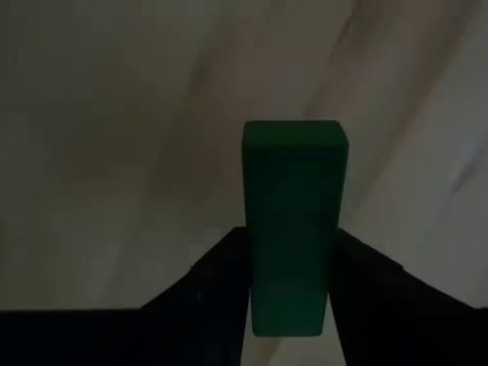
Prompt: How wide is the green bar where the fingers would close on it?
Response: 0.023 m

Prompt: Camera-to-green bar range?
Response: 0.075 m

